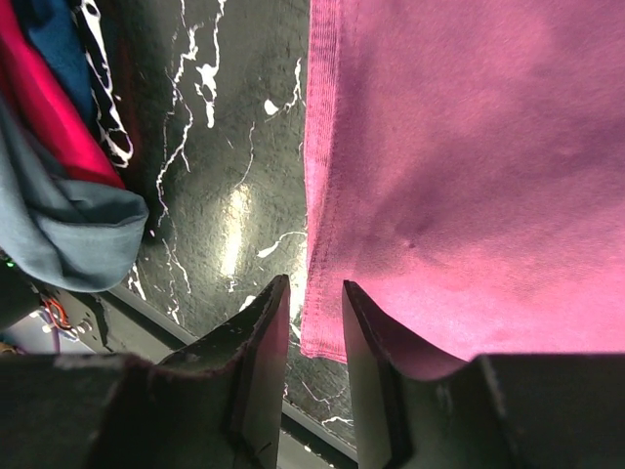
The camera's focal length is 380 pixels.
> How much does the wrist need to advance for the fingertips to be even with the blue cloth at (x=46, y=23), in mm? No need to be exact. Format: JSON
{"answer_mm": 97}
> In a straight line, how far is the red cloth at (x=44, y=106) from the fingertips, in mm? No need to be exact. Format: JSON
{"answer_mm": 155}
> Before grasping the blue cloth at (x=46, y=23), should you move the gripper right? Format: JSON
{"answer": false}
